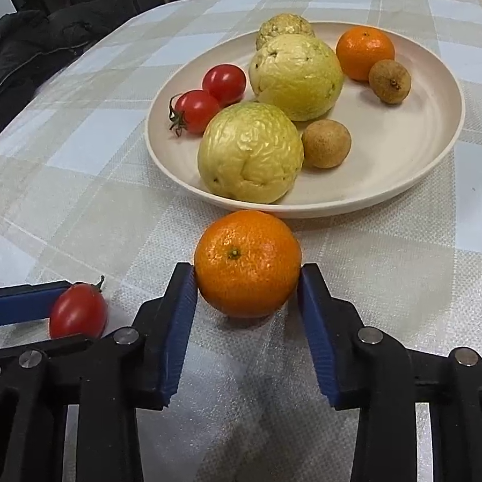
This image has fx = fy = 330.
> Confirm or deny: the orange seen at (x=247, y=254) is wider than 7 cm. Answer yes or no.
No.
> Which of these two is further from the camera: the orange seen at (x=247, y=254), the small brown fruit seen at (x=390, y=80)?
small brown fruit
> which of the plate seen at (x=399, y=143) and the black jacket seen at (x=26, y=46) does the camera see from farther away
black jacket
